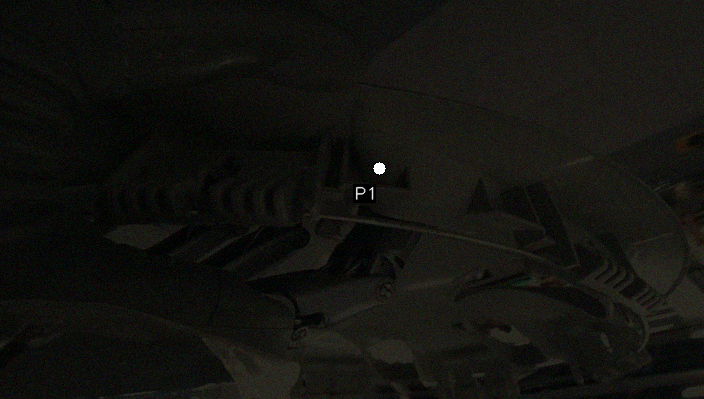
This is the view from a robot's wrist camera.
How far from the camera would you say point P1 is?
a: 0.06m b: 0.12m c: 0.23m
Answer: b
